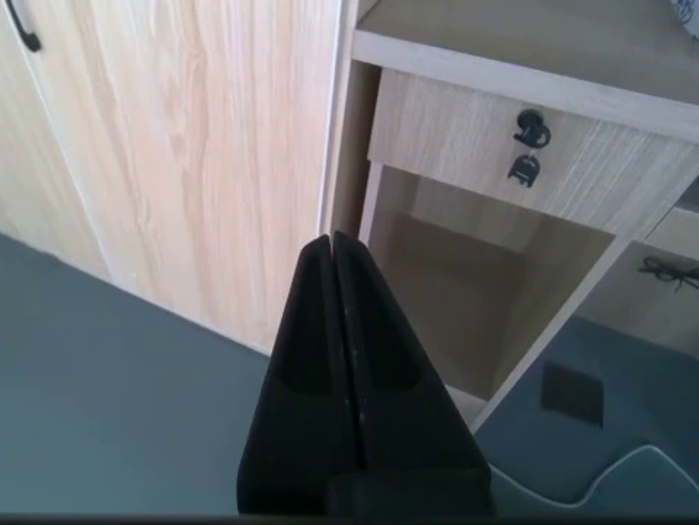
What would the drawer near (619, 172) measure tip to tip? Measure in meters. Round it.
Answer:
0.30
